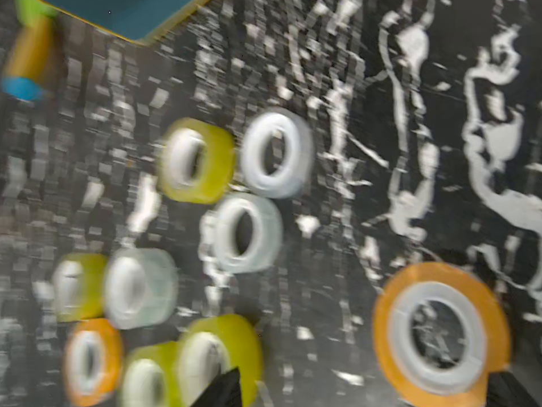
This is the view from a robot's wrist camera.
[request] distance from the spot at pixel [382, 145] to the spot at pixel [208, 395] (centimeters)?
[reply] 13 cm
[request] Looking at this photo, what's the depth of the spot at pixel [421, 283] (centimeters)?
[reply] 16 cm
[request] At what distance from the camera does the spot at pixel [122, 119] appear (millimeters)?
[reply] 346 mm
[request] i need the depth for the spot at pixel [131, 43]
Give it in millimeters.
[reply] 352 mm
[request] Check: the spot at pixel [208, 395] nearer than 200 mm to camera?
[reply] yes
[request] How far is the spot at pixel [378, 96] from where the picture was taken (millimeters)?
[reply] 182 mm
